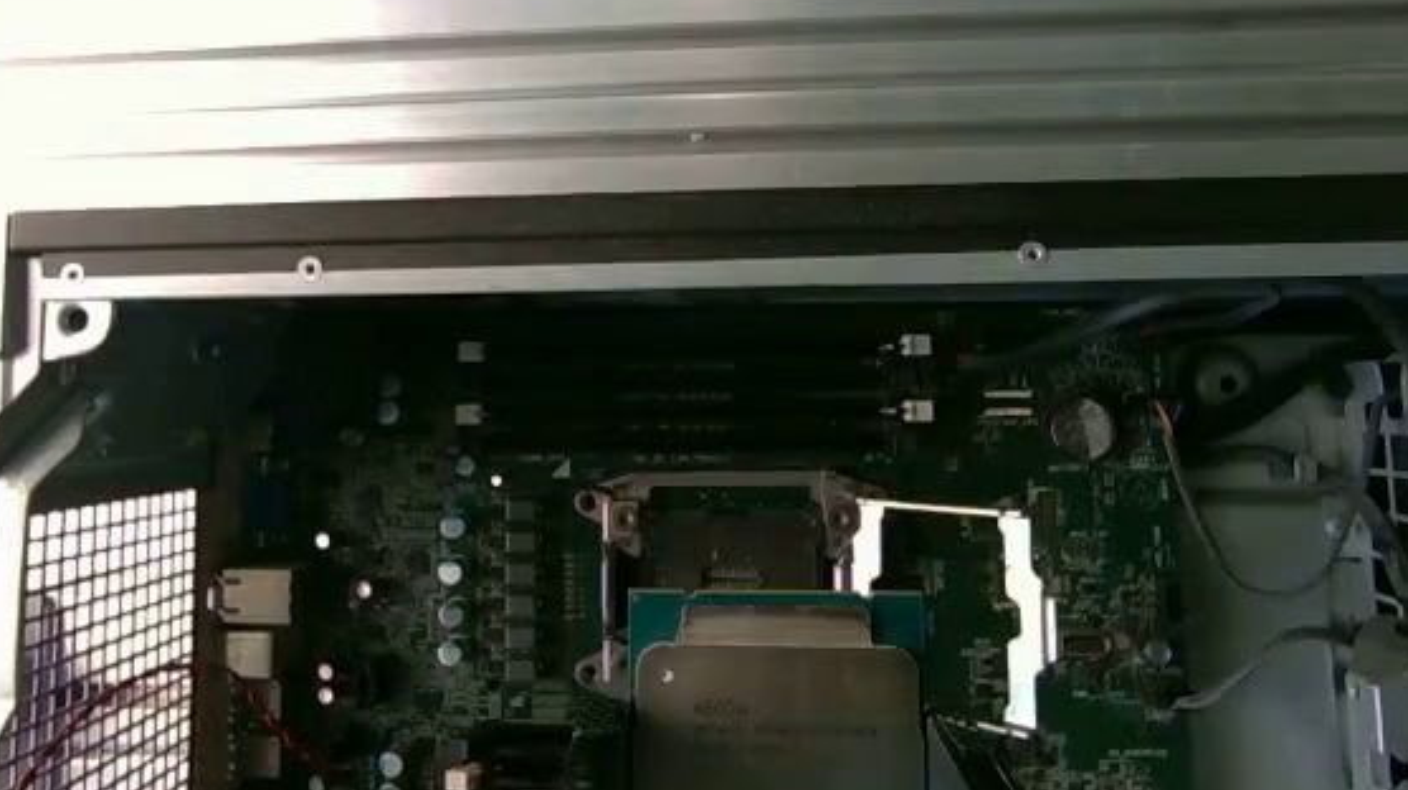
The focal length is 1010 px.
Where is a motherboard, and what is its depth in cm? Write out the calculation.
Position in the image: (477, 474)
Opposite edges: (231, 556), (1175, 588)
Size in the image = sqrt((1175 - 231)^2 + (588 - 556)^2) = 945 px
True size ≈ 30.6 cm
Distance from the camera = focal length * true size / size in the image = 1010 * 30.6 / 945 = 32.7 cm
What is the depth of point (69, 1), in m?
0.384
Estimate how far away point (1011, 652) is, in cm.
32.5
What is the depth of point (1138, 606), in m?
0.324
